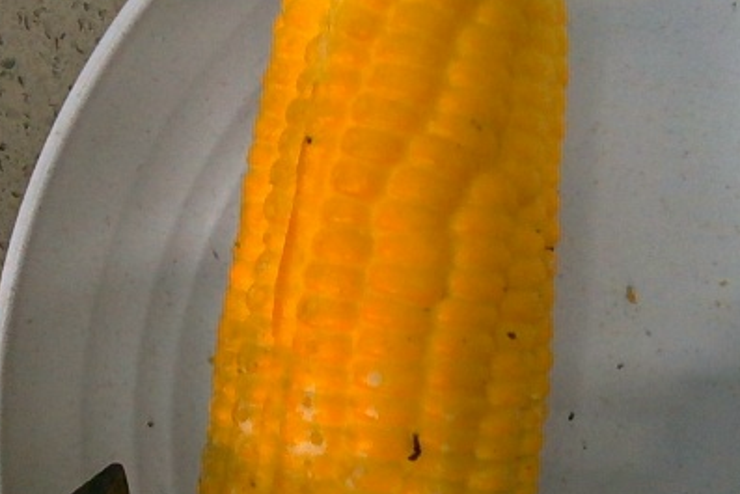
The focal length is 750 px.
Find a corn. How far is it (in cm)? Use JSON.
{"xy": [370, 483], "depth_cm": 8.9}
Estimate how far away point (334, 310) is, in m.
0.089
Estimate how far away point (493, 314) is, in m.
0.091
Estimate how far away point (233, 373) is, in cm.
9.8
